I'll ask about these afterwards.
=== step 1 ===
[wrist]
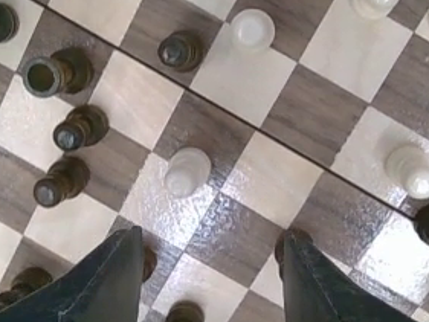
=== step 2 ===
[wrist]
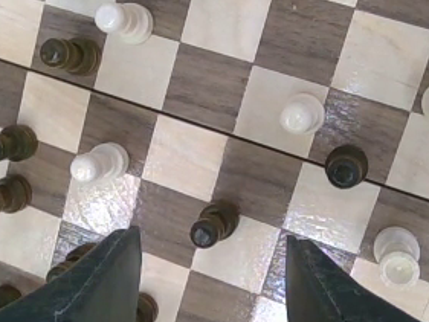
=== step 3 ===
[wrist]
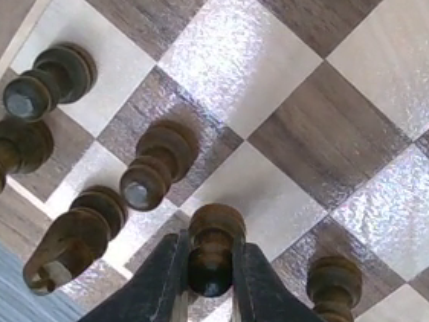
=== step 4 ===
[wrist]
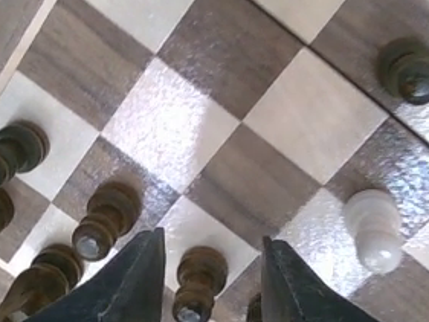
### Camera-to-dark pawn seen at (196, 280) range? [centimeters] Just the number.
17.7

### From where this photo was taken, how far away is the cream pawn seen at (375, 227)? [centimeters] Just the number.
15.7

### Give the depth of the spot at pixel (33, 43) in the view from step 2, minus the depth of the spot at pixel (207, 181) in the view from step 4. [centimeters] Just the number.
7.3

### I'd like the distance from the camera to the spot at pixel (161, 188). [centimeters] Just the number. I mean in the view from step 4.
18.2

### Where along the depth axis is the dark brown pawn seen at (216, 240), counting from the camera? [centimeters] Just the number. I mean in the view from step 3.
15.0

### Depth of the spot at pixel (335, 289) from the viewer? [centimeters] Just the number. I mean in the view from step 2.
10.5

